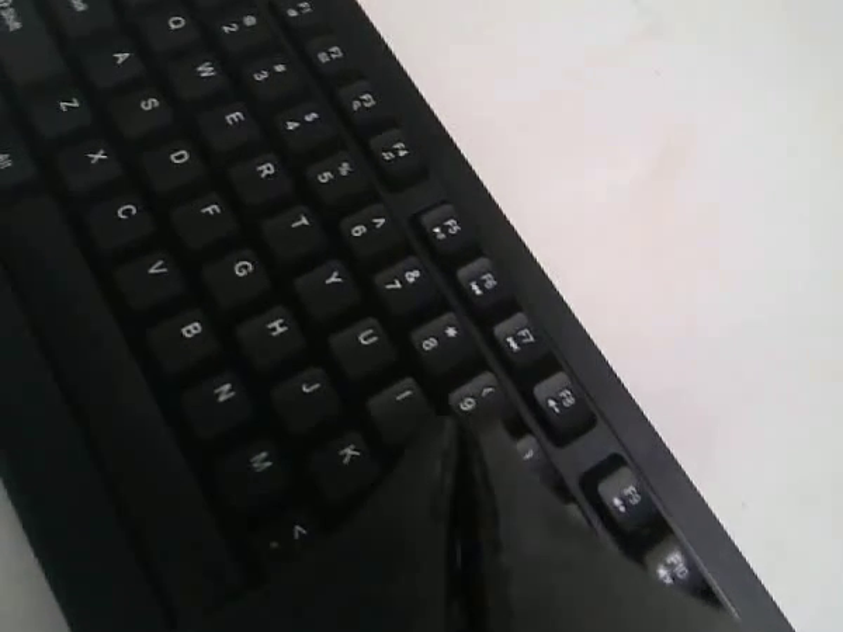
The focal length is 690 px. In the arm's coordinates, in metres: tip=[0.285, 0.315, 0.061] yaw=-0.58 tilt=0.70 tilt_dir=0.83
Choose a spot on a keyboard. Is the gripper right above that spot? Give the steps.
Keyboard: pixel (263, 270)
Going straight down, the gripper lands at: (419, 516)
Offset right in the image ≈ -0.045 m
Offset up in the image ≈ 0.063 m
Image right, in the arm's axes = (cos(yaw), sin(yaw)) = (cos(-0.58), sin(-0.58)) = (0.836, -0.548)
Image up, in the arm's axes = (-sin(yaw), cos(yaw)) = (0.548, 0.836)
Move = offset right * image right + offset up * image up = -0.045 * (0.836, -0.548) + 0.063 * (0.548, 0.836) = (-0.003, 0.077) m
New position = tip + move = (0.285, 0.315) + (-0.003, 0.077) = (0.282, 0.392) m
Distance to move = sqrt((-0.003)^2 + 0.077^2) = 0.077 m
Lined up (within 0.02 m)? 0.077 >= 0.02, so no
